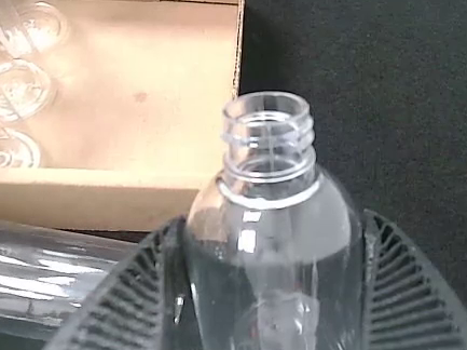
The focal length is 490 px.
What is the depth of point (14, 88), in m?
0.259
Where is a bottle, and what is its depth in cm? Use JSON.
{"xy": [276, 247], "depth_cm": 10.6}
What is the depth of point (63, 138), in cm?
24.7
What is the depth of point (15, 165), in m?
0.236
